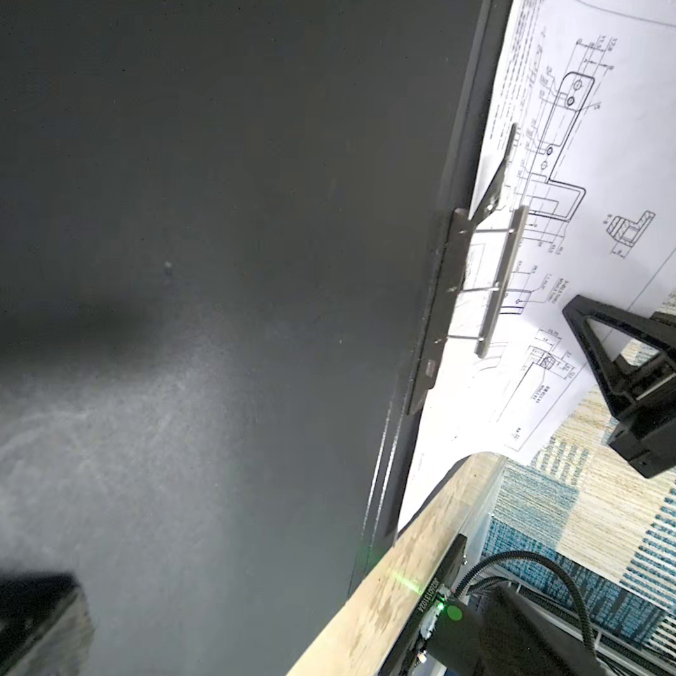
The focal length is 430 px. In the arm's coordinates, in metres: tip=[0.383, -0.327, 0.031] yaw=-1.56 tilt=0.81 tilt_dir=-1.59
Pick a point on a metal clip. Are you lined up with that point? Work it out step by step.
Metal clip: at (503, 281)
Where the gripper would land if lowered straight down: (198, 533)
Gap right in the image ~ 0.216 m
Gap up in the image ~ 0.014 m
Image right, in the arm's axes = (cos(yaw), sin(yaw)) = (cos(-1.56), sin(-1.56)) = (0.011, -1.000)
Image up, in the arm's axes = (-sin(yaw), cos(yaw)) = (1.000, 0.011)
Move = gap right * image right + gap up * image up = 0.216 * (0.011, -1.000) + 0.014 * (1.000, 0.011) = (0.016, -0.216) m
Target = tip + move = (0.383, -0.327) + (0.016, -0.216) = (0.399, -0.543) m
Distance to move = sqrt(0.016**2 + (-0.216)**2) = 0.217 m
Lined up (within 0.02 m)? 0.217 >= 0.02, so no
